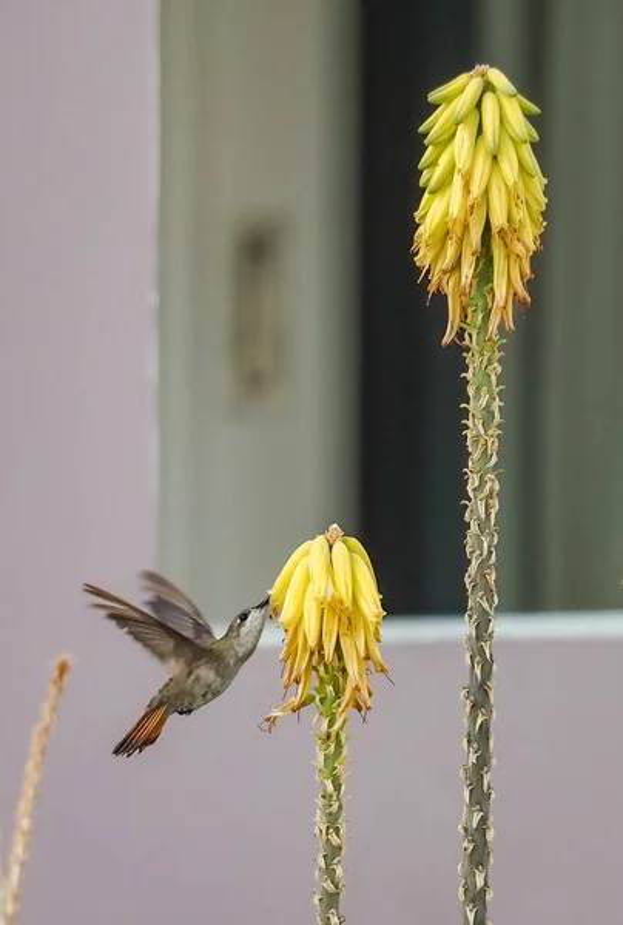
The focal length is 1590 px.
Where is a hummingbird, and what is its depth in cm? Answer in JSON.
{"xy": [179, 651], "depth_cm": 65.5}
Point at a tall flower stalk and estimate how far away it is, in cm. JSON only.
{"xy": [338, 672], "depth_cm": 55.5}
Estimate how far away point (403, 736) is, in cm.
83.9
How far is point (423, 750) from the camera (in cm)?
84.2
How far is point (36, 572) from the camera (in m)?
0.781
